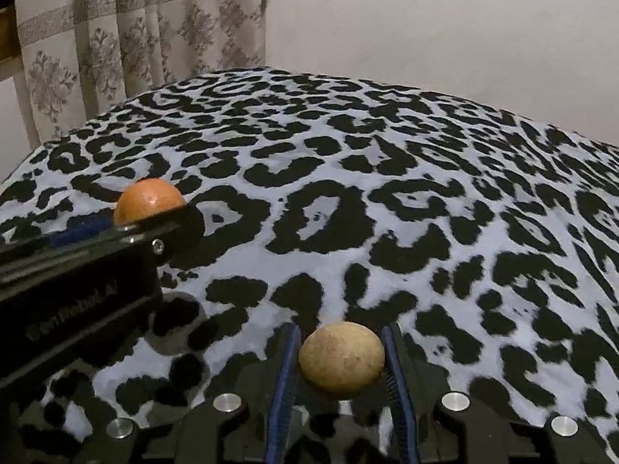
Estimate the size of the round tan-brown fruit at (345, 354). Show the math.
Physical span ≈ 2.5 cm
Edge pixels: (314, 386), (370, 330)
Span in the image = sqrt((370 - 314)^2 + (386 - 330)^2) = 79 px
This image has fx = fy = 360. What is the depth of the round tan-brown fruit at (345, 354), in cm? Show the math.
Distance from the camera = focal length * physical span / span in the image = 360 * 2.5 / 79 = 11.4 cm
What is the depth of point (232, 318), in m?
0.19
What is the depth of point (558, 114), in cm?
93.1
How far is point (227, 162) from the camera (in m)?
0.29
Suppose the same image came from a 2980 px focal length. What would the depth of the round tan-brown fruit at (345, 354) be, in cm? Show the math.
Distance from the camera = focal length * physical span / span in the image = 2980 * 2.5 / 79 = 94.3 cm
